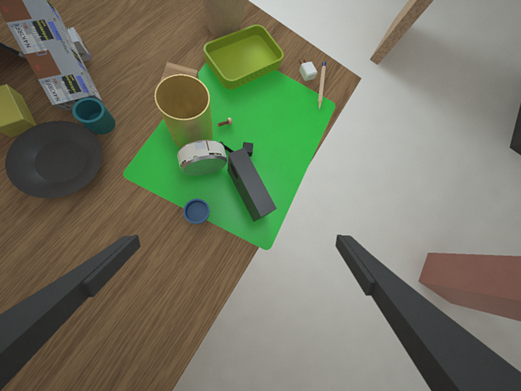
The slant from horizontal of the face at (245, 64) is 0 degrees.
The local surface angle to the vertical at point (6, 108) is 90 degrees.
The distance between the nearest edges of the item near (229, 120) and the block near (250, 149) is 52 mm.
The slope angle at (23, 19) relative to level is 22 degrees.
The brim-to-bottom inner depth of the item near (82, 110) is 35 mm.
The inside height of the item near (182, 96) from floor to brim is 111 mm.
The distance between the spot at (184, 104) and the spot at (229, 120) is 90 mm.
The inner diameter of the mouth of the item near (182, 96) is 79 mm.
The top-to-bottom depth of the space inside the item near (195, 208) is 17 mm.
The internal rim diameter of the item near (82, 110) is 41 mm.
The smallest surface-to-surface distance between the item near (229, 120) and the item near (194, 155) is 66 mm.
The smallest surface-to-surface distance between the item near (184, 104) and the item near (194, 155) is 19 mm.
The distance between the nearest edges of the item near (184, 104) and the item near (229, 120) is 14 mm.
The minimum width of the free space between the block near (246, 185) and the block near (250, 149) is 21 mm.
